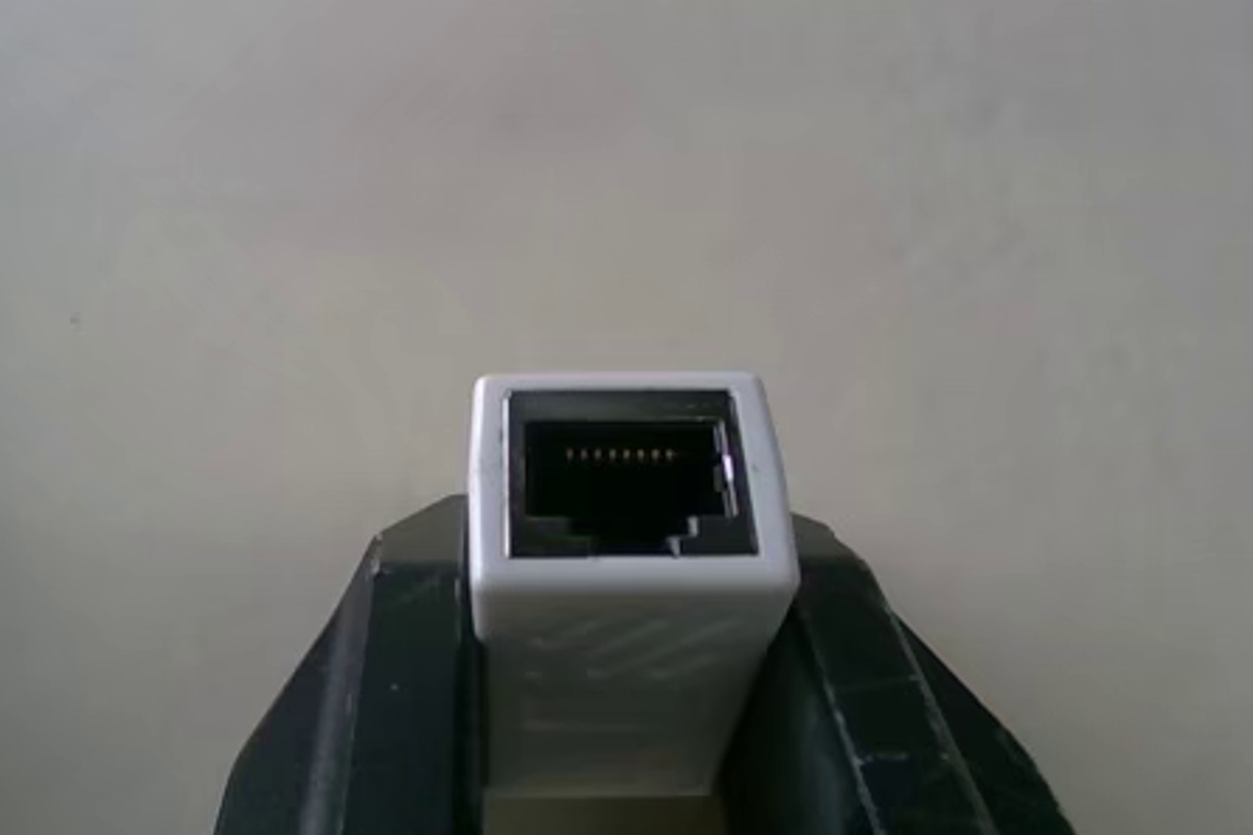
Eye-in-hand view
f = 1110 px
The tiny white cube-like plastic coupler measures 0.021 meters across.
